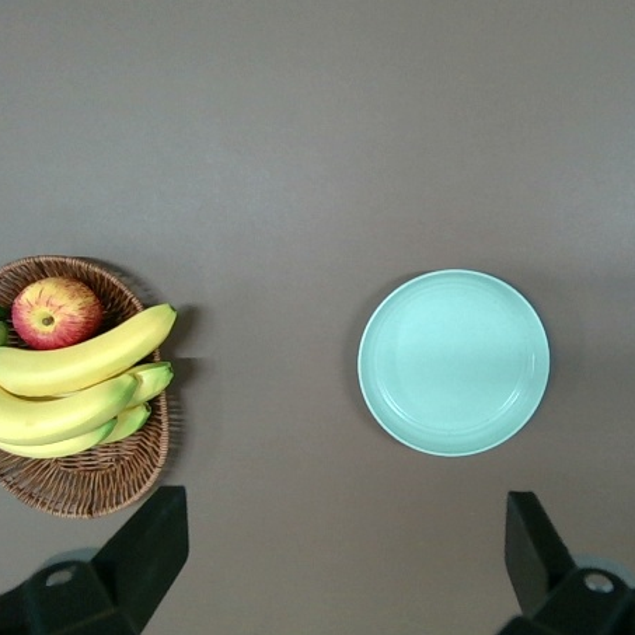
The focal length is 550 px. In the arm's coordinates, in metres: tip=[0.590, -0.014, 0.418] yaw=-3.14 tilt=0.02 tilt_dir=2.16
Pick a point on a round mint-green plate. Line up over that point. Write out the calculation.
Round mint-green plate: pixel (453, 349)
Where the gripper would land: (367, 336)
Offset right in the image ≈ 0.091 m
Offset up in the image ≈ -0.018 m
Image right, in the arm's axes = (cos(yaw), sin(yaw)) = (cos(-3.14), sin(-3.14)) = (-1.000, -0.002)
Image up, in the arm's axes = (-sin(yaw), cos(yaw)) = (0.002, -1.000)
Move = offset right × image right + offset up × image up = 0.091 × (-1.000, -0.002) + (-0.018) × (0.002, -1.000) = (-0.091, 0.018) m
New position = tip + move = (0.590, -0.014) + (-0.091, 0.018) = (0.499, 0.004) m
Length of the move = √((-0.091)² + 0.018²) = 0.093 m
Lined up to begin with (within 0.02 m)? 0.093 ≥ 0.02, so no
